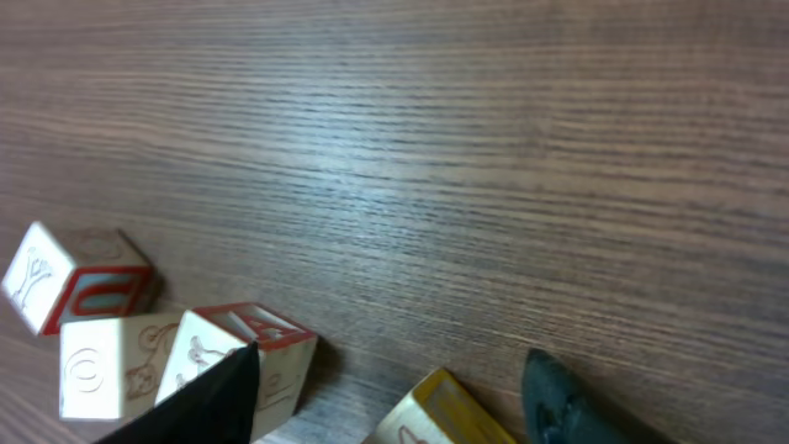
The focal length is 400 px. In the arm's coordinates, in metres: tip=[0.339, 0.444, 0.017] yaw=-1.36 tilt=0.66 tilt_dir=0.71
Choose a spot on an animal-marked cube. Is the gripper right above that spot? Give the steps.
Animal-marked cube: pixel (78, 276)
Going straight down, the gripper lands at: (419, 350)
Error right in the image: about -0.113 m
Error up in the image: about 0.020 m
Image right, in the arm's axes = (cos(yaw), sin(yaw)) = (cos(-1.36), sin(-1.36)) = (0.209, -0.978)
Image up, in the arm's axes = (-sin(yaw), cos(yaw)) = (0.978, 0.209)
Move = error right * image right + error up * image up = -0.113 * (0.209, -0.978) + 0.020 * (0.978, 0.209) = (-0.004, 0.115) m
New position = tip + move = (0.339, 0.444) + (-0.004, 0.115) = (0.335, 0.559) m
Distance to move = sqrt((-0.004)^2 + 0.115^2) = 0.115 m
Lined up (within 0.02 m)? 0.115 >= 0.02, so no
